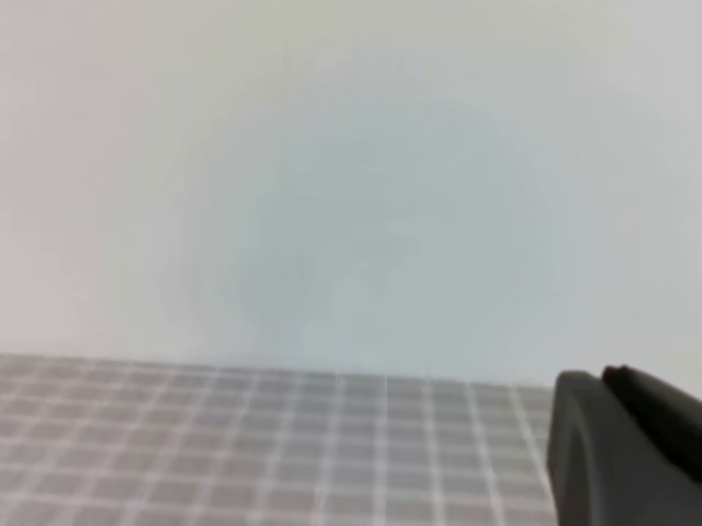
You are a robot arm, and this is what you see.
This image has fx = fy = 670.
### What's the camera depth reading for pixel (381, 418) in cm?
57.9 centimetres

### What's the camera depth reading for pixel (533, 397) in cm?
63.0 centimetres

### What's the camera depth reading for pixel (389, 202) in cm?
58.0 centimetres

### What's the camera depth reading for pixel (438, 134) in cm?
55.6 centimetres

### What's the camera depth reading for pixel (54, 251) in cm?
63.5 centimetres

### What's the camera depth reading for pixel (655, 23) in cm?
51.2 centimetres

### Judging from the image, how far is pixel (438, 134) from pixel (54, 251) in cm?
37.3 centimetres

